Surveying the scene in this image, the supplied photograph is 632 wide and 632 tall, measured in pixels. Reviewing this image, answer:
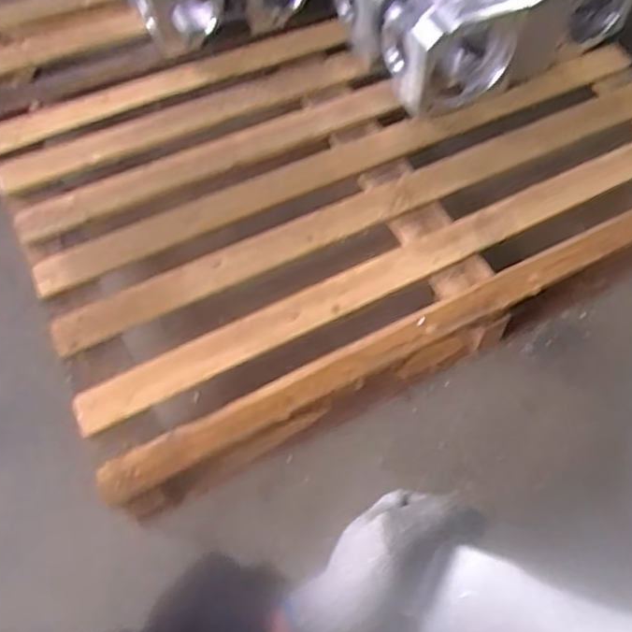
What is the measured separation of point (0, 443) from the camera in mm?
1019

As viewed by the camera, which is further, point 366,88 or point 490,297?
point 366,88

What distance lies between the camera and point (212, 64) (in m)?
1.175

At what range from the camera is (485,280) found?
0.945 m

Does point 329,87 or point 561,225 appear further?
point 329,87

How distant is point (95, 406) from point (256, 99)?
603 mm

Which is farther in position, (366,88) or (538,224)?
(366,88)

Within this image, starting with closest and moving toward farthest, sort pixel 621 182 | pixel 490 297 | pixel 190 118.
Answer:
pixel 490 297, pixel 621 182, pixel 190 118

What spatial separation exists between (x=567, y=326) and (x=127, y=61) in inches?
36.54

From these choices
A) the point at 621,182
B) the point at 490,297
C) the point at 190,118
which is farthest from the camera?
the point at 190,118

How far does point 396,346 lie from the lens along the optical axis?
890 millimetres

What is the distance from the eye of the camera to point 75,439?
3.300ft

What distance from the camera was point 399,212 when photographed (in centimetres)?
101.4

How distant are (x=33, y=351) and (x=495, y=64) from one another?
905 mm

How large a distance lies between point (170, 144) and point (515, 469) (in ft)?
2.517

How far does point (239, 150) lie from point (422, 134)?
0.312 meters

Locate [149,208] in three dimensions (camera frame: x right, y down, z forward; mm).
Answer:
(-258, -170, 1029)

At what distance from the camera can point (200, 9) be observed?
112.7 cm

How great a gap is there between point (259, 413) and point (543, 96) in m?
0.754

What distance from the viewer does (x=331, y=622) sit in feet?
1.214

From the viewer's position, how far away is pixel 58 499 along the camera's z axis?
980 mm

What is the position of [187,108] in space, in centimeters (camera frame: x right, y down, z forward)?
(-22.2, -36.0, 112.4)

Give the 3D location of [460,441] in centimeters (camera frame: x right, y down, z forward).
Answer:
(22.4, 19.4, 99.1)
